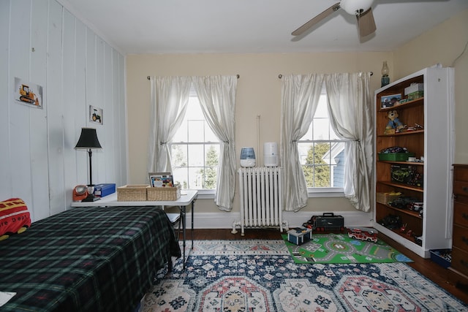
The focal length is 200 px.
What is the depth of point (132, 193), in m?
2.098
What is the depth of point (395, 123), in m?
2.908
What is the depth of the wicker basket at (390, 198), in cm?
291.6
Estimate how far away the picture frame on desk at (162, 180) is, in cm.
221.1
